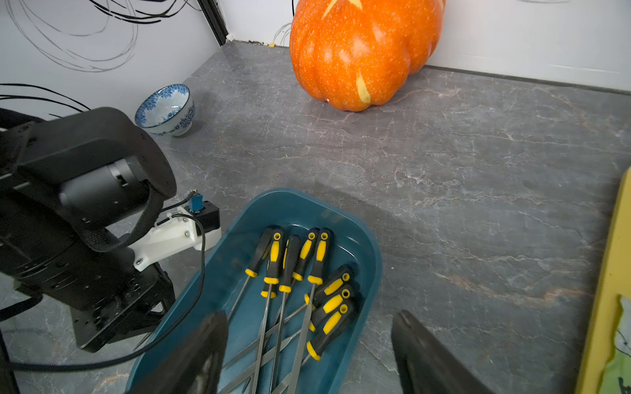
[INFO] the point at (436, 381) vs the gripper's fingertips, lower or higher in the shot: lower
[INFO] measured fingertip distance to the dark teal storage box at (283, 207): 19.5 centimeters
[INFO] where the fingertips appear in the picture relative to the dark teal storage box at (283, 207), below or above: below
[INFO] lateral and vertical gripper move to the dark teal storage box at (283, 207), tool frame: left: 3.5 centimeters and down: 5.1 centimeters
